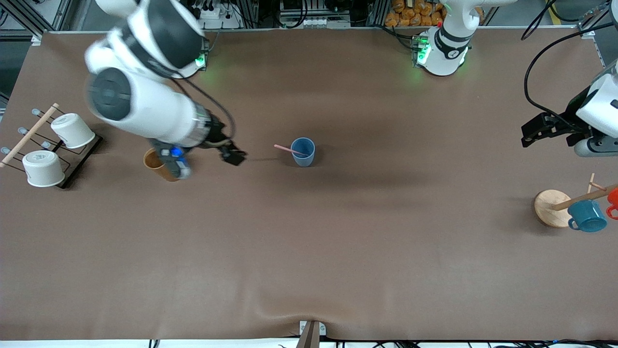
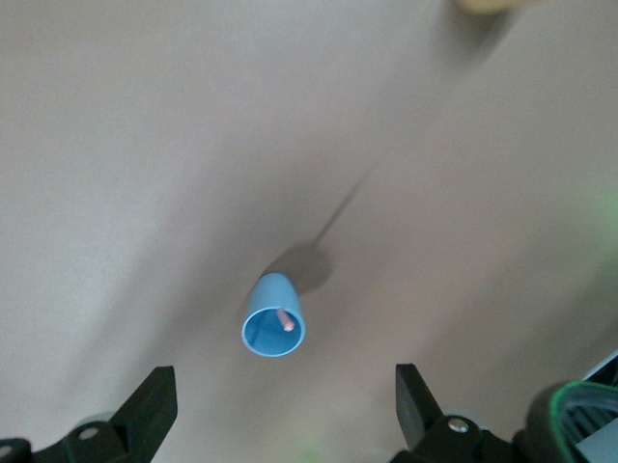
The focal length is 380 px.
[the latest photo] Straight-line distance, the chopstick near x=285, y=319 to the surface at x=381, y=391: 30 centimetres.
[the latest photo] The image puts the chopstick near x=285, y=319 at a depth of 50 centimetres.
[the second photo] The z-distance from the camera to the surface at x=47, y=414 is 62 centimetres.
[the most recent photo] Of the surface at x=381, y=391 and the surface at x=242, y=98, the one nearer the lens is the surface at x=242, y=98.
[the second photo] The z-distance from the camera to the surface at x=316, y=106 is 46 centimetres.
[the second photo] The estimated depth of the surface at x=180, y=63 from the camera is 42 centimetres.
